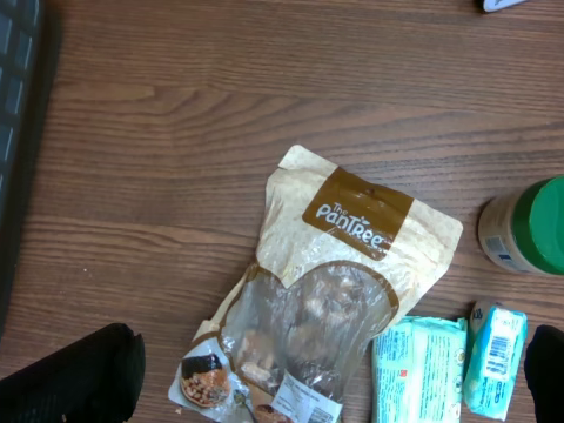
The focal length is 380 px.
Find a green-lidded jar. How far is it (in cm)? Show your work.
Position in the image: (554, 228)
Edges: (555, 178), (555, 274)
Span in the image = 274 - 178 = 96 px
Real span: about 6.2 cm
Distance from the camera = focal length * real span / span in the image = 380 * 6.2 / 96 = 24.5 cm
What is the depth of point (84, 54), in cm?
34.3
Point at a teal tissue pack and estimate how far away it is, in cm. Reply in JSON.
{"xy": [497, 323], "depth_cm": 26.8}
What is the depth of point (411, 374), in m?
0.285
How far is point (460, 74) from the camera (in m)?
0.342
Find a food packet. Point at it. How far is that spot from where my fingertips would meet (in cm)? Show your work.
Where the fingertips would meet: pixel (318, 347), depth: about 9.5 cm
Food packet: pixel (421, 347), depth: about 28.8 cm
Forward = object depth - fingertip depth = 28.8 - 9.5 = 19.3 cm
Right of the fingertips: about 7.6 cm
Down from the fingertips: about 6.8 cm
Total distance = sqrt(forward^2 + right^2 + down^2) = sqrt(19.3^2 + 7.6^2 + 6.8^2) = 21.8 cm
